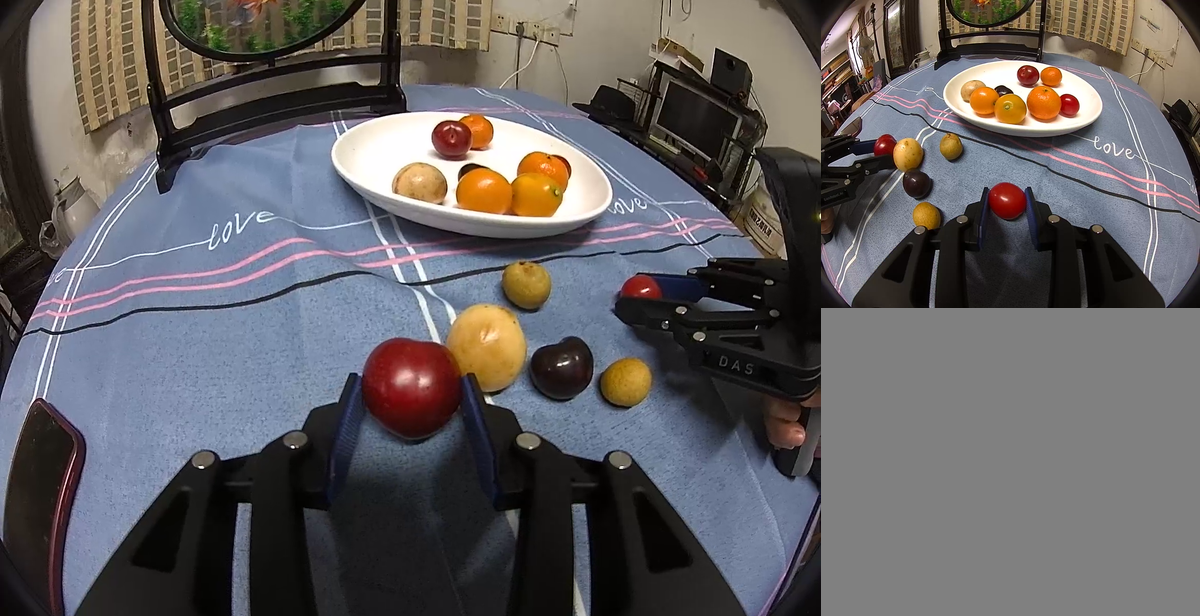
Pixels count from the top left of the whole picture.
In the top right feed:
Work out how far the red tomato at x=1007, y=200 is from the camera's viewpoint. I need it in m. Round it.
Around 0.10m
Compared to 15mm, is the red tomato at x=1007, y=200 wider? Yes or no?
Yes
